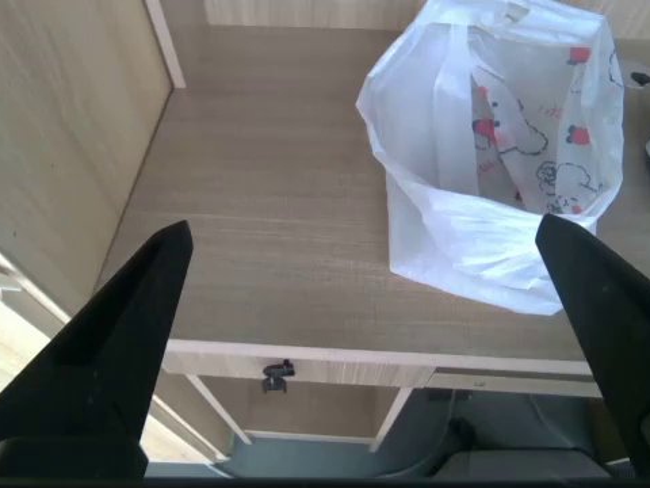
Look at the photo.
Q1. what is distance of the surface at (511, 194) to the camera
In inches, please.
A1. About 17.2in.

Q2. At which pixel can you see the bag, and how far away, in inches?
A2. (497, 149), 18.7in

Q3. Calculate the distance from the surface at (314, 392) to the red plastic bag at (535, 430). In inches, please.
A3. Can't see any red plastic bag.

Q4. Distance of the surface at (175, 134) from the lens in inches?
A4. About 19.4in.

